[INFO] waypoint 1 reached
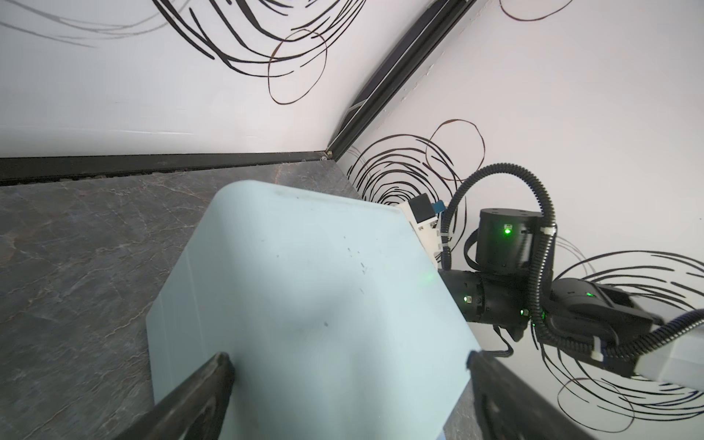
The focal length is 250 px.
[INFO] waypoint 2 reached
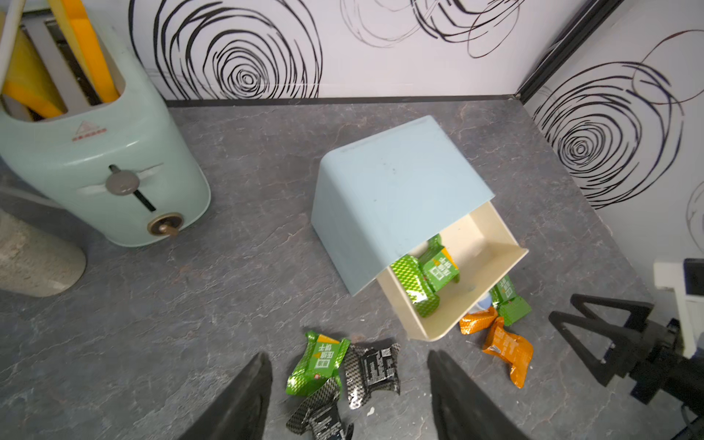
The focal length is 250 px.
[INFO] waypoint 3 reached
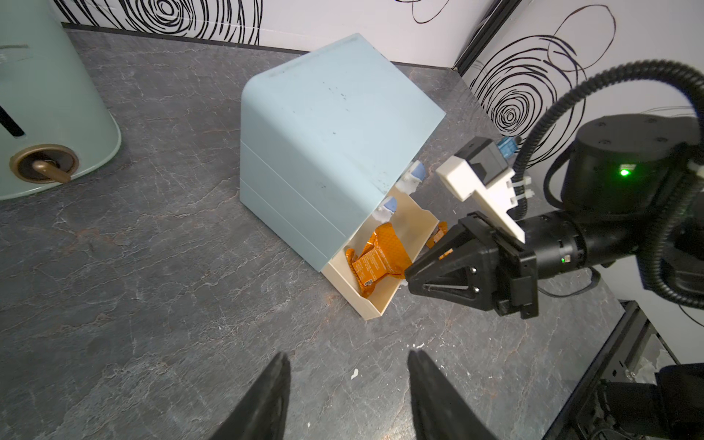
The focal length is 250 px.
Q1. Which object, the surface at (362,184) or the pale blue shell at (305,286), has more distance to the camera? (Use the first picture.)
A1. surface at (362,184)

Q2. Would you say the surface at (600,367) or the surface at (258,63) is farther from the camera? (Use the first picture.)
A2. surface at (258,63)

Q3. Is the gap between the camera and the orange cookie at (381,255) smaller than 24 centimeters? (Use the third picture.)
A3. No

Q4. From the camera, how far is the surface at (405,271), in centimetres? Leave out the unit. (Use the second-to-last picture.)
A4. 27.8

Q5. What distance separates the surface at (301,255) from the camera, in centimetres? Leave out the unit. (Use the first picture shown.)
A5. 11.2

